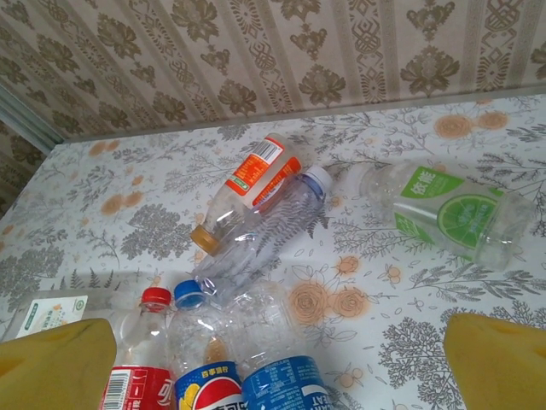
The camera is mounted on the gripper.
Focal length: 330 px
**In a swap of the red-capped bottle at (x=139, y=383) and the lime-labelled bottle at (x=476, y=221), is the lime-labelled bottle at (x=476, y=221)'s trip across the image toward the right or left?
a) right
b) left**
b)

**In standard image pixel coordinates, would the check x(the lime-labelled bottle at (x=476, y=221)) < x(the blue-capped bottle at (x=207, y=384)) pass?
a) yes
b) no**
b)

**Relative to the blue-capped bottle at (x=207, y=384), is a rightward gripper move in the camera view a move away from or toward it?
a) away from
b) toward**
a)

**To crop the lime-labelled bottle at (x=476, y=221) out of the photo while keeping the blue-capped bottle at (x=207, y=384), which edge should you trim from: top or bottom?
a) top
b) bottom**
a)

